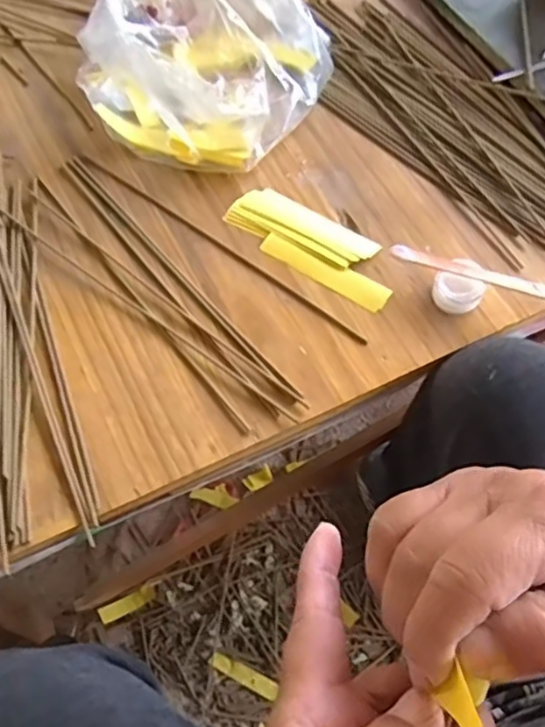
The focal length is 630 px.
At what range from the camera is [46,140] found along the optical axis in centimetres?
59.4

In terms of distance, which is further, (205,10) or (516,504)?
(205,10)

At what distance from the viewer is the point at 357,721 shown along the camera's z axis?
0.198 metres

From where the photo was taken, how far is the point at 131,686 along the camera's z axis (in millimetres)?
407

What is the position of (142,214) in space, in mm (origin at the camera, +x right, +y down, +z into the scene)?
(-112, -128, 545)

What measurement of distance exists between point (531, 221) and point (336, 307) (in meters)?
0.179

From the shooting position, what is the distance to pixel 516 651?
0.177m

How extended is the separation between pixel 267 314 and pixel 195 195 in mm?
140

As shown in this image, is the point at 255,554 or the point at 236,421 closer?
the point at 236,421

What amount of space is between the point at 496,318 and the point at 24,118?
18.61 inches

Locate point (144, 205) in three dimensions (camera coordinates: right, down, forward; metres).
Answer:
(-0.112, -0.137, 0.549)

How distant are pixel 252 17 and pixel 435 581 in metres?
0.584

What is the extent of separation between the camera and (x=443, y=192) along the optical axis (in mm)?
542

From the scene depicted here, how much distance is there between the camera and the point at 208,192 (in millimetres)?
556

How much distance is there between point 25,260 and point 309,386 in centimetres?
25.8

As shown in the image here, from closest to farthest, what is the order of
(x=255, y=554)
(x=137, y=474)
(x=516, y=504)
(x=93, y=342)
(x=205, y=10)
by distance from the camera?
1. (x=516, y=504)
2. (x=137, y=474)
3. (x=93, y=342)
4. (x=205, y=10)
5. (x=255, y=554)

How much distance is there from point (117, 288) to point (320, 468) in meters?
0.442

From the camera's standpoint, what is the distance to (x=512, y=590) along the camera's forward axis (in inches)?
6.95

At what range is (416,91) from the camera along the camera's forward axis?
59.6cm

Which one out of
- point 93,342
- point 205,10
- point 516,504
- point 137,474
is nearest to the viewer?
point 516,504

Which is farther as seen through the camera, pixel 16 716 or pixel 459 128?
pixel 459 128

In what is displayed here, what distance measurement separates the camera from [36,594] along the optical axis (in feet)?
2.687

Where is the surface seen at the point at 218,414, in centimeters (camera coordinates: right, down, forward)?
(-3.9, 3.7, 45.2)
